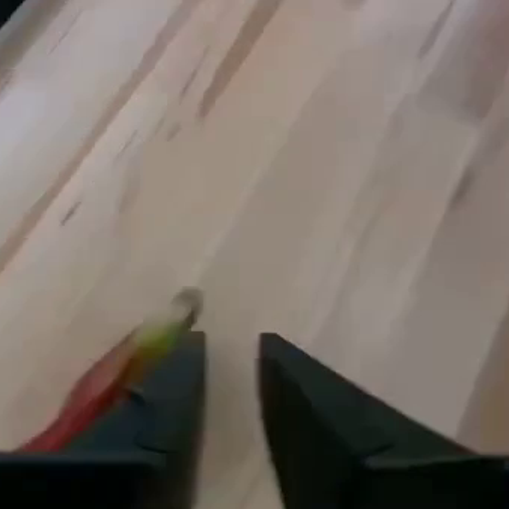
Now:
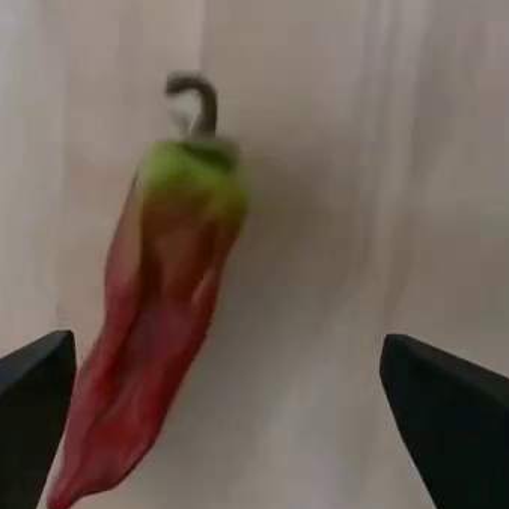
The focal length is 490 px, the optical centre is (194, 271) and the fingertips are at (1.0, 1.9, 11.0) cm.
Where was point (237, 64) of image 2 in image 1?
[227, 281]
